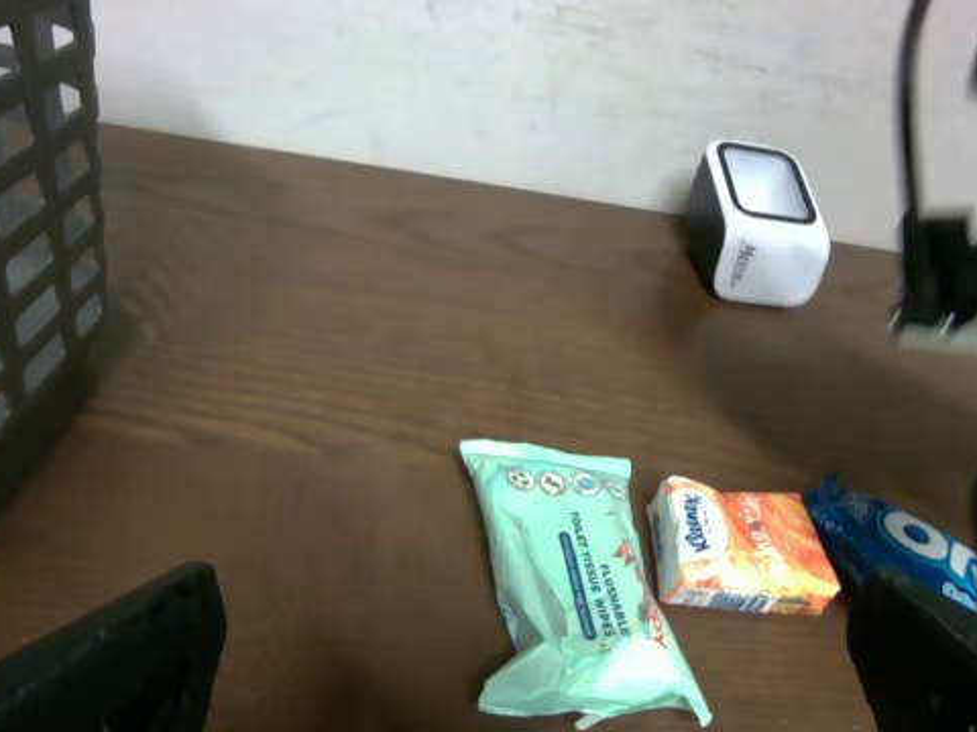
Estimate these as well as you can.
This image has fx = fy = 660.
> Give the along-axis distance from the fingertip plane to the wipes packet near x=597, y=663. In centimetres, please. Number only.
9.0
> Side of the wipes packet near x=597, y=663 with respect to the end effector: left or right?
right
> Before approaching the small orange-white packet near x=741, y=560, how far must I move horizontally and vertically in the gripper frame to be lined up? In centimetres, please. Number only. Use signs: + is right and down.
[8.9, 12.2]
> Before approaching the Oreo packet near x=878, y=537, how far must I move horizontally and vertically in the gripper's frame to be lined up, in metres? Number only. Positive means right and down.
[0.160, 0.132]
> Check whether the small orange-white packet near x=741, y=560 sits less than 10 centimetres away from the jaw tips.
No
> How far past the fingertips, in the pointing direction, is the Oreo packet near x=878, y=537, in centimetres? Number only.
16.7
